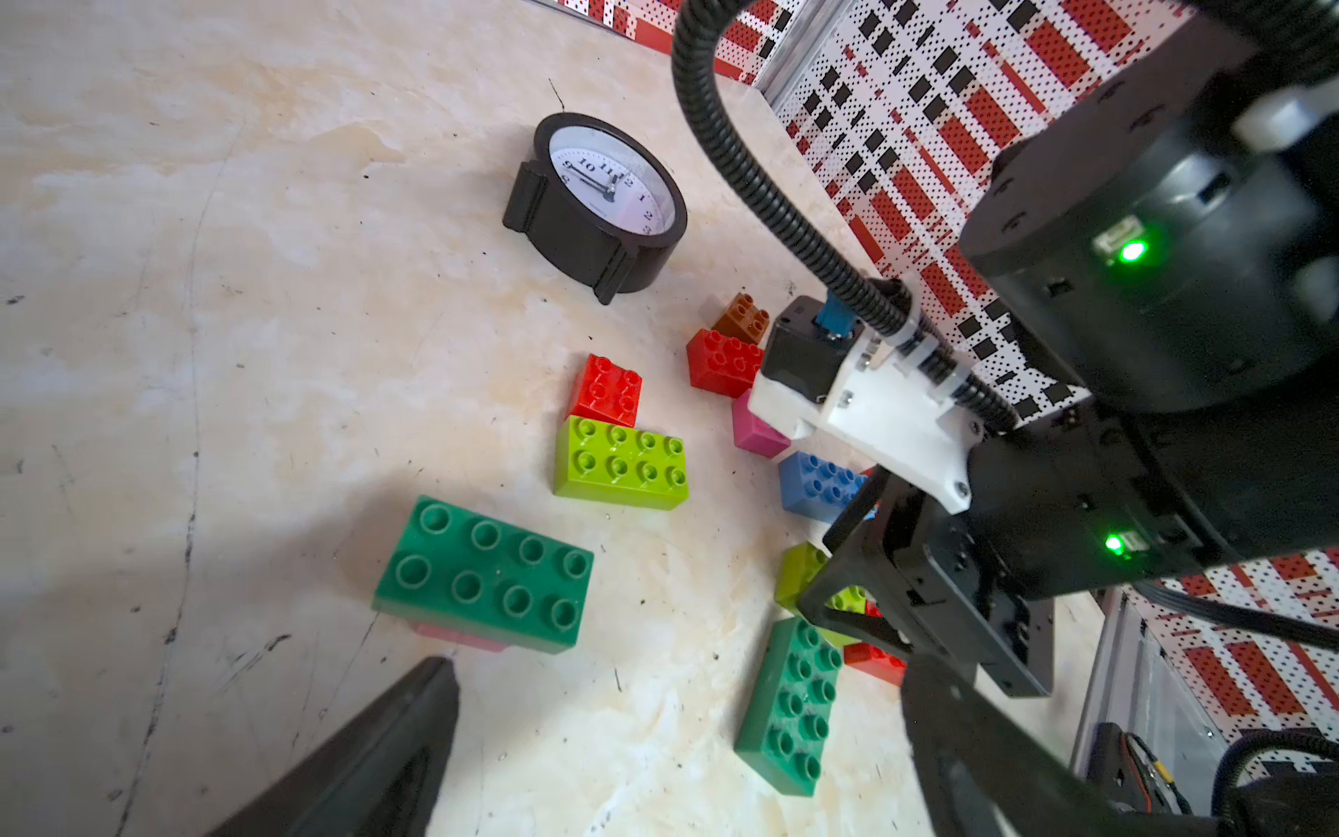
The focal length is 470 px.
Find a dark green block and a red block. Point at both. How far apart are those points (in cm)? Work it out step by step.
Dark green block: at (476, 577), depth ≈ 14.9 cm
Red block: at (722, 358), depth ≈ 29.7 cm
Offset in the image plane ≈ 12.3 cm
Depth offset = 29.7 − 14.9 = 14.8 cm
Total distance = √(offset in the image plane² + depth offset²) = √(12.3² + 14.8²) = 19.2 cm
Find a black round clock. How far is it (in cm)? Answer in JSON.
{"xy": [602, 222], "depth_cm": 26.7}
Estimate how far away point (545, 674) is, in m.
0.19
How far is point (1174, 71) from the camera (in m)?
0.10
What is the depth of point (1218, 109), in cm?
8.9
